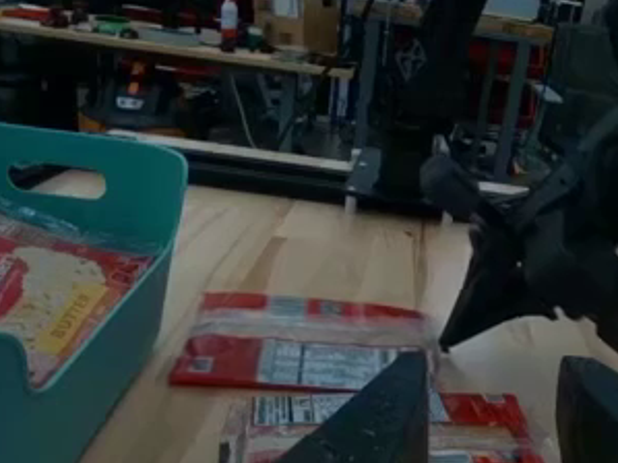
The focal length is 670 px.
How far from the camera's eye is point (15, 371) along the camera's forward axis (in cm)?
26.1

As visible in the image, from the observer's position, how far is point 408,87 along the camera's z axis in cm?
66.9

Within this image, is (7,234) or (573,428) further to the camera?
(7,234)

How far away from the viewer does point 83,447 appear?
35.0 cm

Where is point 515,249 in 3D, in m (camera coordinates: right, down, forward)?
(0.130, 0.011, 0.407)

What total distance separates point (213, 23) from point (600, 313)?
10.815 feet

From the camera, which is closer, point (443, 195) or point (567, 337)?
point (443, 195)

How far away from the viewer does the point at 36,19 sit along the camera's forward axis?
3.000 m

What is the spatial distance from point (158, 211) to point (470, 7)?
0.341 m

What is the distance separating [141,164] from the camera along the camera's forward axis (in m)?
0.463

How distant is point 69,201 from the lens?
1.597 ft

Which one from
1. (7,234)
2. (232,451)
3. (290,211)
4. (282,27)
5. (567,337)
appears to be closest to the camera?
(232,451)

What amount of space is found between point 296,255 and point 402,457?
1.804 ft

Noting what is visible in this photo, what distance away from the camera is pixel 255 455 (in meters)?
0.351

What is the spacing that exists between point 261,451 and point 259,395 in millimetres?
63

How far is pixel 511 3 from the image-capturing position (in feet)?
8.730

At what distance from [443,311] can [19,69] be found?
287.8cm

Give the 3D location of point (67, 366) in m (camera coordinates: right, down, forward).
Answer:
(-0.098, 0.057, 0.299)

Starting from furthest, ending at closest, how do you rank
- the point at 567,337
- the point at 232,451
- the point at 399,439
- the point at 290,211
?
the point at 290,211, the point at 567,337, the point at 232,451, the point at 399,439

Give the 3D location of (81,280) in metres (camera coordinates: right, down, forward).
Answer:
(-0.124, 0.028, 0.407)

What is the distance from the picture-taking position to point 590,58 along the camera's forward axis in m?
3.275

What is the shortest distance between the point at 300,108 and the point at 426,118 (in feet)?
8.517

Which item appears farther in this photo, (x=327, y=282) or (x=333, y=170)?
(x=333, y=170)
